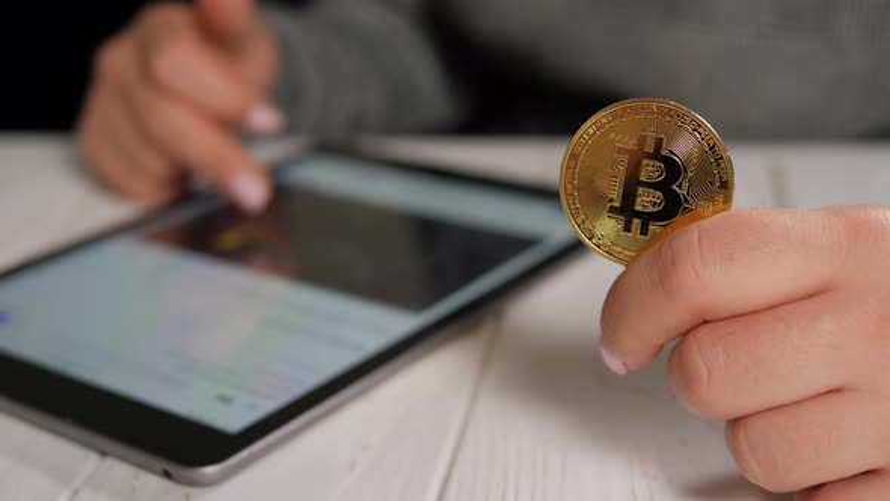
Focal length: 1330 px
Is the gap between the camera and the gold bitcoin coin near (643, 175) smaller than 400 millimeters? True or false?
true
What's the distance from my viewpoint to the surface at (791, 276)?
~288 millimeters
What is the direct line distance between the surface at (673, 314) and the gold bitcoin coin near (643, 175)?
~32 millimeters
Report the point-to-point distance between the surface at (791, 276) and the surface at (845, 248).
~13 millimeters
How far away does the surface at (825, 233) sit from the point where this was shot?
~288 millimeters
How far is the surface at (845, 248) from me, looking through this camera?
~287 millimeters
